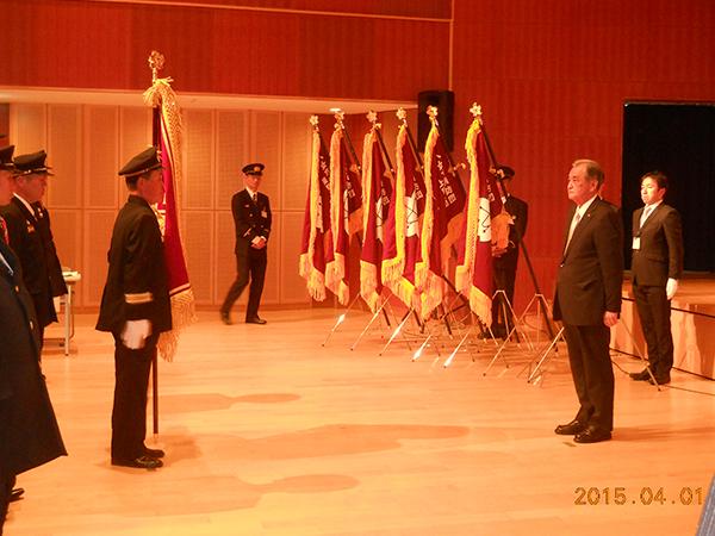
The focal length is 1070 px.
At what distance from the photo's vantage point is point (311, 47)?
10.8 metres

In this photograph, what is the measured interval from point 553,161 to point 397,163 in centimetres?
274

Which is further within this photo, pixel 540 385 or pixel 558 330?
pixel 558 330

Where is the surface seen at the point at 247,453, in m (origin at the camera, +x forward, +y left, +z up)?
(5.55, 0.57, -0.96)

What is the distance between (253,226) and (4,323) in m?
7.90

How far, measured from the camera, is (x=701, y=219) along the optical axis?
1345cm

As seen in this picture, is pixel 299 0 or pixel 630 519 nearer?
pixel 630 519

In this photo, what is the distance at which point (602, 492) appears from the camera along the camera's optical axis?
192 inches

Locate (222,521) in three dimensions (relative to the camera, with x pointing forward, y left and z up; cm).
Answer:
(439, 56, -104)

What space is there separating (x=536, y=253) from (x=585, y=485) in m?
6.30

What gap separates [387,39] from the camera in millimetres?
11055

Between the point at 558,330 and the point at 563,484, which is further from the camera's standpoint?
the point at 558,330

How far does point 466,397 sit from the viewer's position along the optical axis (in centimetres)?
716

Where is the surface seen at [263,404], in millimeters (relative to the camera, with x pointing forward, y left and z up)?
(6832, 598, -872)

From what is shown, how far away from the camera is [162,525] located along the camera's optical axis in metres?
4.32

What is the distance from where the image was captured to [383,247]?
9.19m

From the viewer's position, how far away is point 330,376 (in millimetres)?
7855

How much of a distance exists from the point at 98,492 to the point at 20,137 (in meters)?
7.57

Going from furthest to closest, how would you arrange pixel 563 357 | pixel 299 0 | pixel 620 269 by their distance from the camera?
pixel 299 0 > pixel 563 357 > pixel 620 269

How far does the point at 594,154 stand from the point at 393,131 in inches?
83.5

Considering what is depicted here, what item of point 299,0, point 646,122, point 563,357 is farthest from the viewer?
point 646,122

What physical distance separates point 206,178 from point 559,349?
4.78 m

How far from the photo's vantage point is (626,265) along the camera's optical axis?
13312mm
